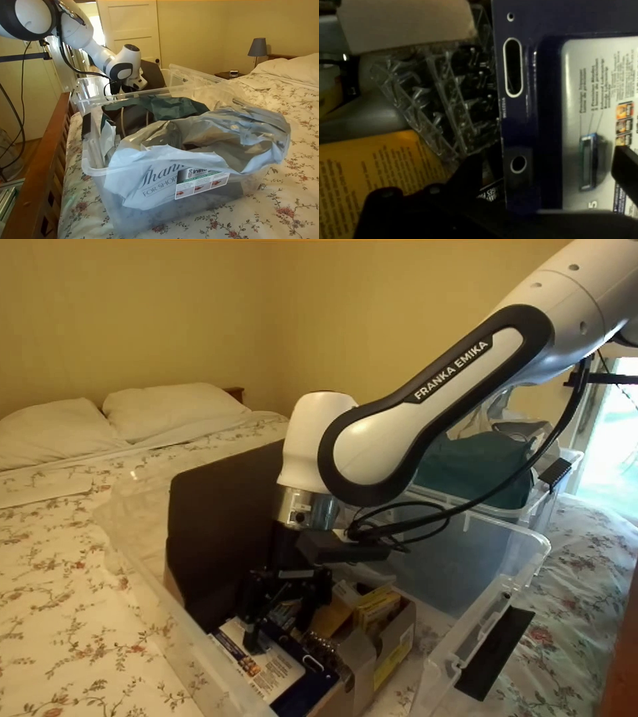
What's the straight distance from the yellow carton near (355, 189) over to the navy-and-white Gillette pack near (532, 127) (cm)?
9.4 cm.
Range to the yellow carton near (355, 189) (cm)?
12.8 cm.
distance camera the navy-and-white Gillette pack near (532, 127)
(Unit: cm)
13.8 cm.
Compute the depth of the spot at (508, 228) in camera coordinates. (Unit: cm)
7.9 cm.
I'd like to know the distance between the spot at (343, 155) and the spot at (616, 185). (Unit: cm)
15.9 cm.
At what distance from the camera does the spot at (579, 59) appear (cm)?
13.0 cm.
how much further back is the spot at (616, 185) compared to the spot at (513, 128)
(Unit: cm)
2.4 cm.
Any idea how far the spot at (513, 128) is from the spot at (579, 59) (cm)?
5.0 cm.
